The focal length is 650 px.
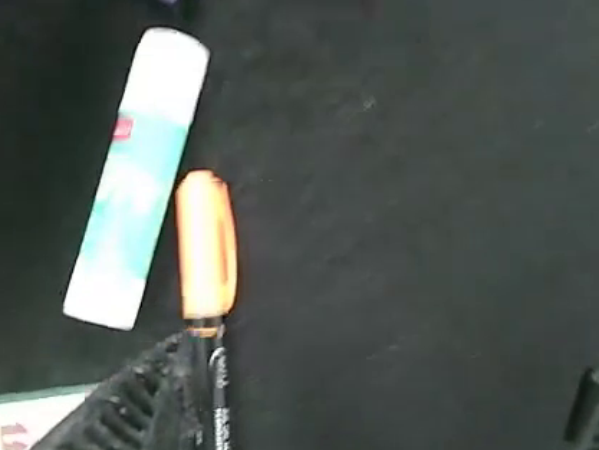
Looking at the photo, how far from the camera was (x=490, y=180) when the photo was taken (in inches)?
9.21

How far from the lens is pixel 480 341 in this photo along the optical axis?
225mm

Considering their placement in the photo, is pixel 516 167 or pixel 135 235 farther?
pixel 516 167

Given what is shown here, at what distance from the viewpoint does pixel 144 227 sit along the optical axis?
0.182 meters

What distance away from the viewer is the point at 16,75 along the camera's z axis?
0.631ft

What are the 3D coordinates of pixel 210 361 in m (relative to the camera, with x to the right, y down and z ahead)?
(-0.026, 0.040, 0.190)

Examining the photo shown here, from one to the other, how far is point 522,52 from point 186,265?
0.143m

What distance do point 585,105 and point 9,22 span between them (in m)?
0.198

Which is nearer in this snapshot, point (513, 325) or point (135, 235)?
point (135, 235)

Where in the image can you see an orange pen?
[206,360]

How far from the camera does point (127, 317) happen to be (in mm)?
178

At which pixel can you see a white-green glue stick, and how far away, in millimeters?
(137, 194), 181 millimeters

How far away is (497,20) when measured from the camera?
24.2 centimetres

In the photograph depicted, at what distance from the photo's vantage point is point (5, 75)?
0.191 metres

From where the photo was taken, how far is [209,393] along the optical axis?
7.43 inches

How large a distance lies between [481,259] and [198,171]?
4.04 inches

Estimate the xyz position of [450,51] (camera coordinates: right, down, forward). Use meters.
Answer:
(0.052, -0.060, 0.235)
